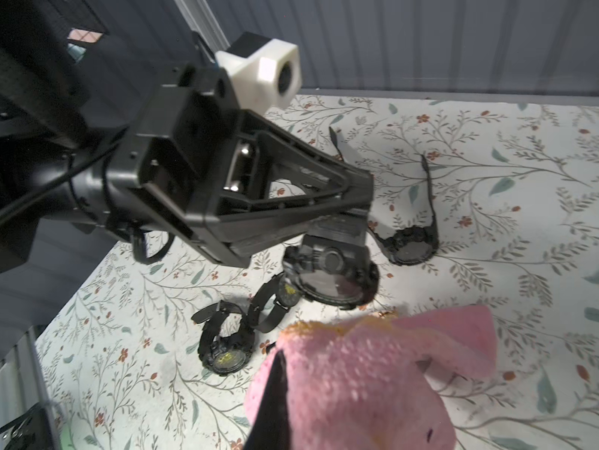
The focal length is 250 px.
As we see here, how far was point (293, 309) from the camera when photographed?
1.077ft

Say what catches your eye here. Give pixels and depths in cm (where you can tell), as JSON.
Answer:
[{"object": "pink cloth", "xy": [372, 374]}, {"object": "black watch", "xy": [331, 270], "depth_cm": 12.5}]

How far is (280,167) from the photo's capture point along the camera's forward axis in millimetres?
149

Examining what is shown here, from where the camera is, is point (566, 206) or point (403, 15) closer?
point (566, 206)

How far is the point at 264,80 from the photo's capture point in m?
0.167

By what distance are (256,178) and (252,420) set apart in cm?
9.6

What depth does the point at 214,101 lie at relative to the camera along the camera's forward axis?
0.377ft

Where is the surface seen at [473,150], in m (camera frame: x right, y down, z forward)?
(0.238, -0.095, 0.345)

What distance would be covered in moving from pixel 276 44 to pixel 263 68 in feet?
0.065

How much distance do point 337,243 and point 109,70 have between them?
65.2 centimetres

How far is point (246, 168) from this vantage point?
0.434 ft

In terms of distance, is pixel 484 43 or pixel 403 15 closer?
pixel 484 43

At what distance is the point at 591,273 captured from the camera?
0.780ft

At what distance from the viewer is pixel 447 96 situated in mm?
409

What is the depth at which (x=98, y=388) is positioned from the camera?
383 mm

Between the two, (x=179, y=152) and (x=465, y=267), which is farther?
(x=465, y=267)

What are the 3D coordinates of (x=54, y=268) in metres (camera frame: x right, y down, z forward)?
(-0.524, 0.086, 0.533)

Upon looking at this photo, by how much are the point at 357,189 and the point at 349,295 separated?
0.054 m
